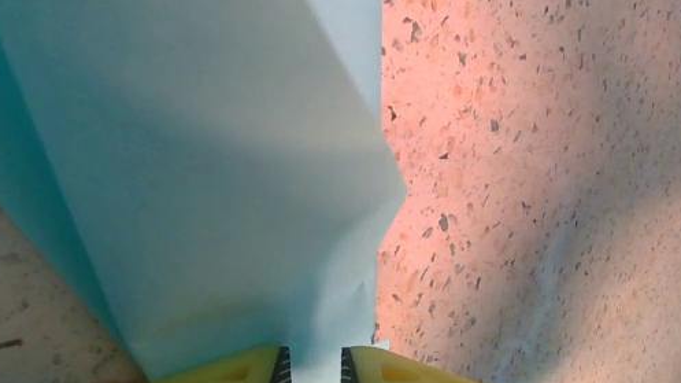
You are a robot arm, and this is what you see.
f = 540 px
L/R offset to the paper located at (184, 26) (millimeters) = 17 to the left
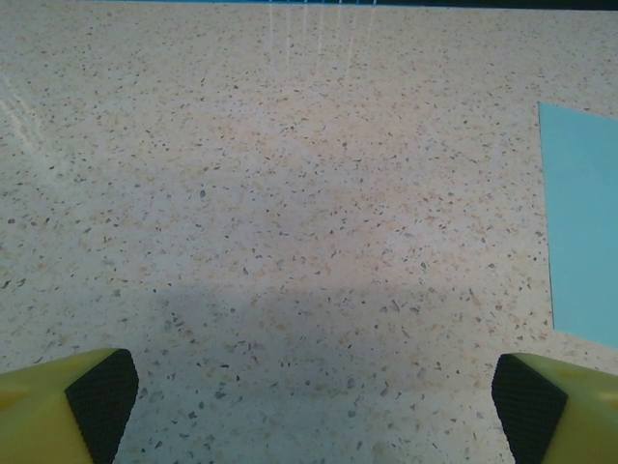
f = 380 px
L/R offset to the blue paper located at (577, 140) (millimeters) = 181 to the right
